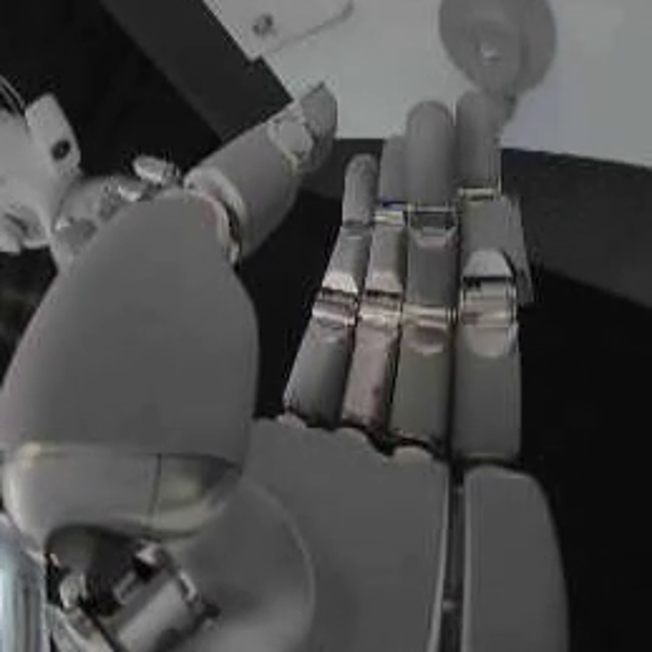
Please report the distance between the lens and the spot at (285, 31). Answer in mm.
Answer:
Maybe 222 mm.
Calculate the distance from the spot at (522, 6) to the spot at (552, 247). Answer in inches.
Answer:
That's roughly 7.5 in.
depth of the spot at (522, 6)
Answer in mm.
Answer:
I'd say 112 mm.
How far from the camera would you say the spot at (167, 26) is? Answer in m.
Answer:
The depth is 0.361 m.
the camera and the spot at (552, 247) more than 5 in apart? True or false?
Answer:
True
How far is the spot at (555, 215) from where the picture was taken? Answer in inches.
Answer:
It's about 9.0 in away.
